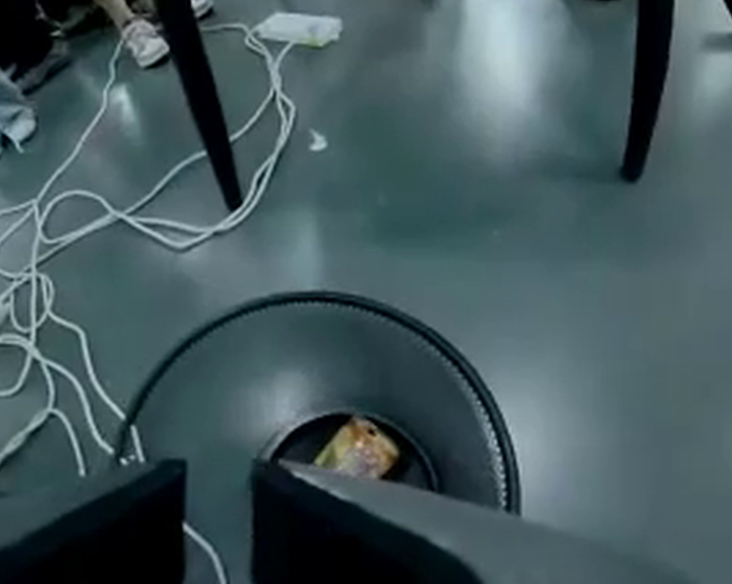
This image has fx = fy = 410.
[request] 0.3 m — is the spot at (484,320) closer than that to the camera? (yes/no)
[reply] No
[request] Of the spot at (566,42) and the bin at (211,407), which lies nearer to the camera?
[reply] The bin at (211,407)
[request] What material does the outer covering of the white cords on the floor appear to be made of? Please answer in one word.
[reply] Plastic
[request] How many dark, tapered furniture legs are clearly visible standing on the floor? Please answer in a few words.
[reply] Two legs
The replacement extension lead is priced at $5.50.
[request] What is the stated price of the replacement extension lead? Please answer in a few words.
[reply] $5.50
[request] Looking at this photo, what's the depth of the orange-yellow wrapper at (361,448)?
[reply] About 0.43 m
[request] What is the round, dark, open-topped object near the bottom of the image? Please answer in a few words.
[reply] A waste bin
